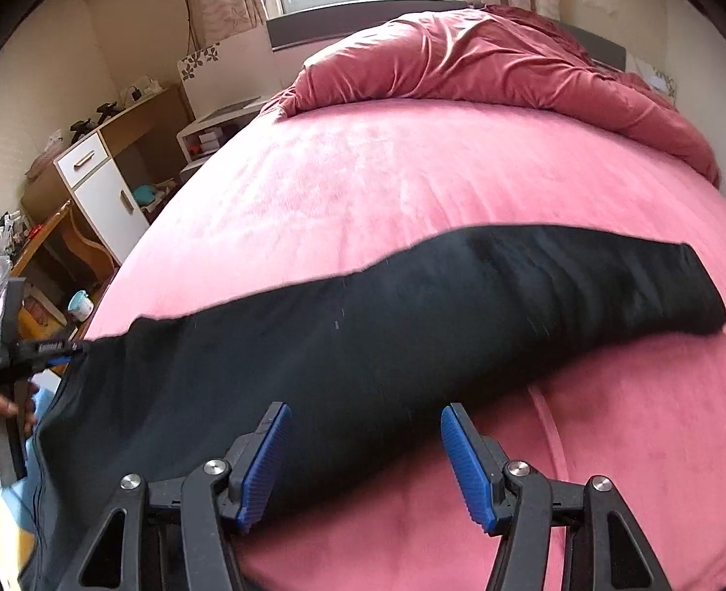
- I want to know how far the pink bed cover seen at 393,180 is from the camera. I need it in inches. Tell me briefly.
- From the lens, the pink bed cover seen at 393,180 is about 14.4 in away.
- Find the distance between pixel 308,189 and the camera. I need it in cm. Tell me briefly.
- Looking through the camera, pixel 308,189 is about 38.0 cm away.
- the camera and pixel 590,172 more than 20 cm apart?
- yes
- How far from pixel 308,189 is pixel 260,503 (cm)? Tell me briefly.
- The straight-line distance between pixel 260,503 and pixel 308,189 is 37.3 cm.
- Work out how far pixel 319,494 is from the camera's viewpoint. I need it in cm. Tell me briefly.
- Pixel 319,494 lies at roughly 14.1 cm from the camera.
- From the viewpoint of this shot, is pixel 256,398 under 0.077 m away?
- no
